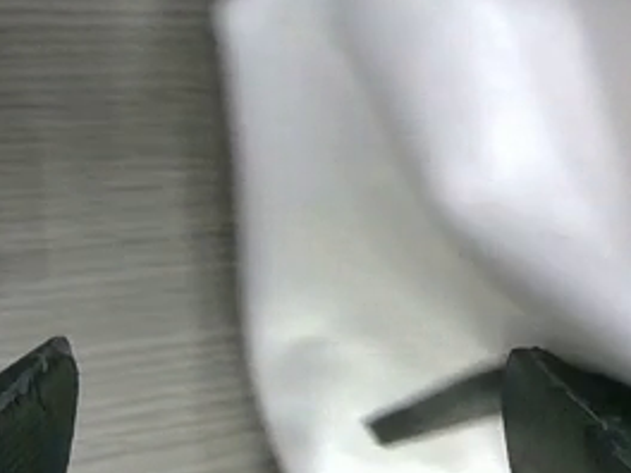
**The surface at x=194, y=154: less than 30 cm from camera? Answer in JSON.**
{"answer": true}

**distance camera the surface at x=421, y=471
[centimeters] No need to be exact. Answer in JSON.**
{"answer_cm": 18}

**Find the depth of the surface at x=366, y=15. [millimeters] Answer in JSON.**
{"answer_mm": 147}

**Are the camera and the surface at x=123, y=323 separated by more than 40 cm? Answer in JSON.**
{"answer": false}

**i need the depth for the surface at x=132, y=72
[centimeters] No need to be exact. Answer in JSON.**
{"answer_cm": 15}

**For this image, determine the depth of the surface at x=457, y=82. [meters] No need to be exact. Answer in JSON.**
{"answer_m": 0.14}

